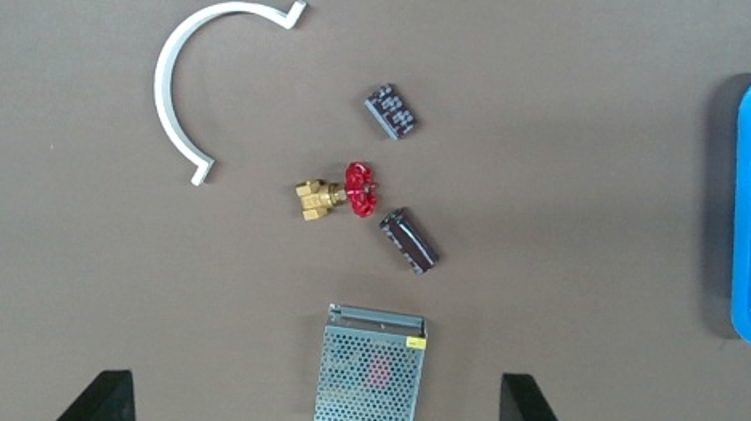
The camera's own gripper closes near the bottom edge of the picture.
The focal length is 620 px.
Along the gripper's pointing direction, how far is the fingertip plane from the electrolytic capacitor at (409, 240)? around 427mm
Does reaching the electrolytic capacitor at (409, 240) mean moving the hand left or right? right
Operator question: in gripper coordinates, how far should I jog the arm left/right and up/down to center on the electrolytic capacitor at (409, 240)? right: 60mm, down: 40mm
